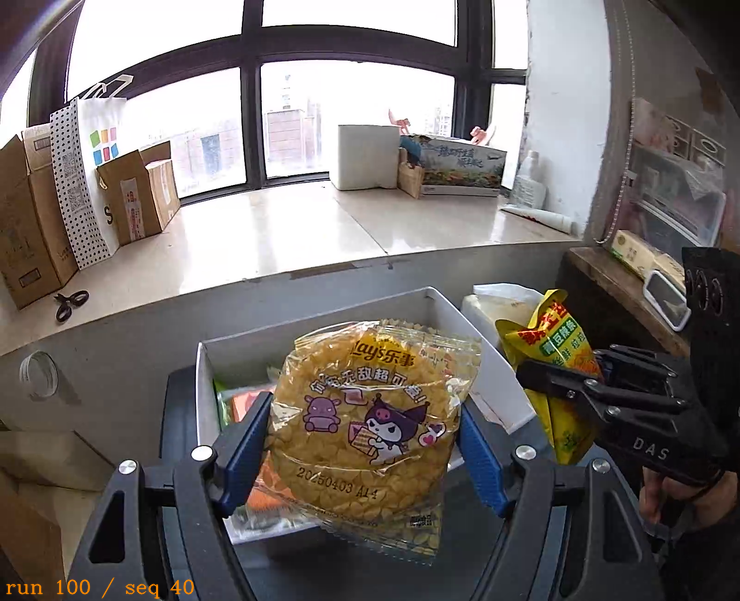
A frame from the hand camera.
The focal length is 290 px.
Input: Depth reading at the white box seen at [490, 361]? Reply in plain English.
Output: The depth is 27.9 cm.
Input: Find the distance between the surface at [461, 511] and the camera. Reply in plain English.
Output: 24.6 cm or so.
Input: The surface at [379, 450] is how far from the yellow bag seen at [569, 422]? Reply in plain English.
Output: 12.4 cm
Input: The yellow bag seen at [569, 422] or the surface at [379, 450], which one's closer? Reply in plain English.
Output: It's the surface at [379, 450].
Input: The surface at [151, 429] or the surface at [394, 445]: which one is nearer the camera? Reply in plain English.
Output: That's the surface at [394, 445].
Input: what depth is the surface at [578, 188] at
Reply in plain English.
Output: Estimated at 50.7 cm.
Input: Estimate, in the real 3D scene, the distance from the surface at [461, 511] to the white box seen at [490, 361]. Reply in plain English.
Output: Roughly 17.0 cm in a straight line.
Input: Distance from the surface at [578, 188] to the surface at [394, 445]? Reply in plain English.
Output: They're about 76.9 cm apart.
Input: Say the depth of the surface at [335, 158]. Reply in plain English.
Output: It's about 64.1 cm away.
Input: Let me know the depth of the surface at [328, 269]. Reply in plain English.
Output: The surface at [328, 269] sits about 38.3 cm away.
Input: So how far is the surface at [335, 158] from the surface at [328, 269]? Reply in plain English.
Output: It's about 43.0 cm.
